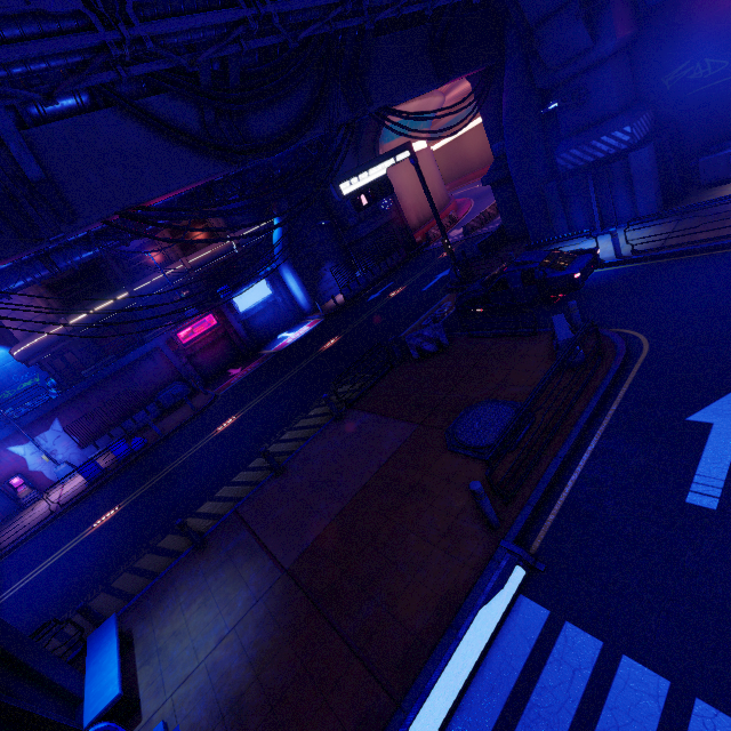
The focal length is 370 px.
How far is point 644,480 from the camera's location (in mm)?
6324

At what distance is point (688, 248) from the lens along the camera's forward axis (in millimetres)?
11664

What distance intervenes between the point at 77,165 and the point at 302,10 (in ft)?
19.2

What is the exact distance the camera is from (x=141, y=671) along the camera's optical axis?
773cm

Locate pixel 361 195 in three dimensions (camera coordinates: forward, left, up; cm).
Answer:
(1598, 17, 741)

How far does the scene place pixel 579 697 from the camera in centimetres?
447

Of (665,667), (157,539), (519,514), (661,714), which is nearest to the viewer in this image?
(661,714)

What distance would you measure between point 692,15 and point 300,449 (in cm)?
2130

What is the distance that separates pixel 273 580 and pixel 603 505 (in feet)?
22.4

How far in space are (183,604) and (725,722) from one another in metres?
9.78

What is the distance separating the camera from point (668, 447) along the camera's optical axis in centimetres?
662

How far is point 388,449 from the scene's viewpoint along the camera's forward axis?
10164 millimetres

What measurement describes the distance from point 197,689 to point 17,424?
24100 mm

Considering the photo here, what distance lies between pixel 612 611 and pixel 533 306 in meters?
10.7

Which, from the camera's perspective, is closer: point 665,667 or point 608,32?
point 665,667

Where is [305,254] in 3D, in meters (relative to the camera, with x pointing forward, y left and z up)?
(31.44, 5.16, 9.58)

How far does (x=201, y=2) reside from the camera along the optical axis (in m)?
6.37

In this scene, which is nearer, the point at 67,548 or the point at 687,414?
the point at 687,414

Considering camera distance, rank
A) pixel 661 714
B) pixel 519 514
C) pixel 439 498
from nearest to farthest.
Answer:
pixel 661 714
pixel 519 514
pixel 439 498

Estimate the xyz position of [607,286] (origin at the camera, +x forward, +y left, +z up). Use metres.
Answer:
(12.46, -8.24, 2.71)

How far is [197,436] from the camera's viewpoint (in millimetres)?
19266

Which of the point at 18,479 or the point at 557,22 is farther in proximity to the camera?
the point at 18,479

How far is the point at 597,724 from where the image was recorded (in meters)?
4.22
